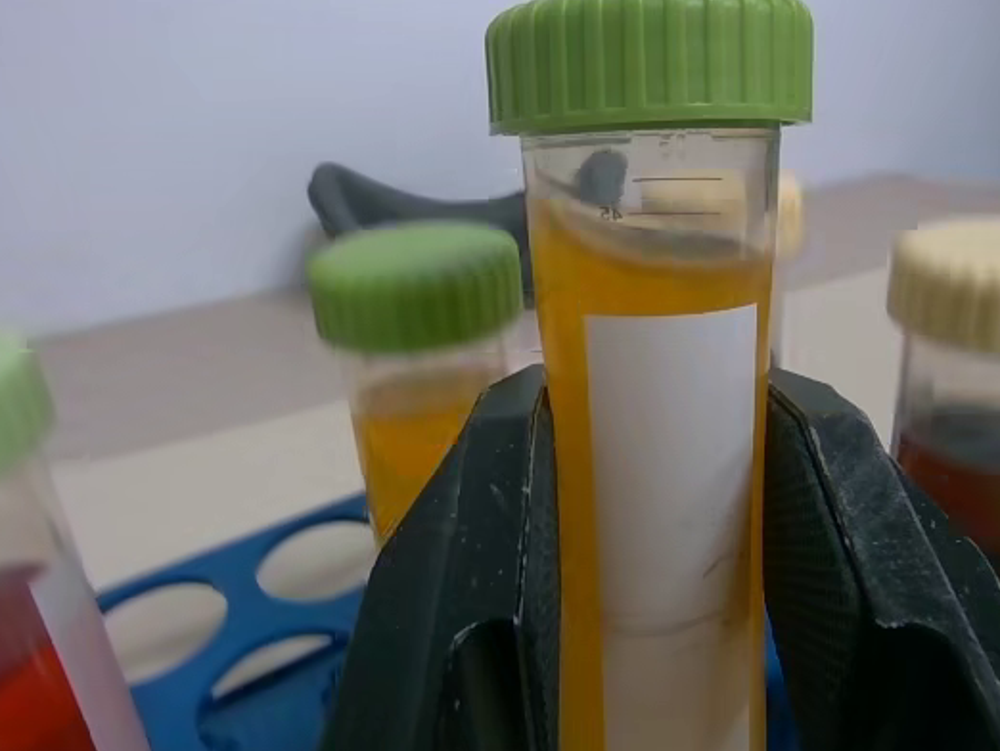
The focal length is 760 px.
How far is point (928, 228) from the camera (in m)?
0.128
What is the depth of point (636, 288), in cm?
7.5
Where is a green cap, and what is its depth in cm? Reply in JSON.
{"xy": [638, 54], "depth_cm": 6.8}
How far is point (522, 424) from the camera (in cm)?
7.9
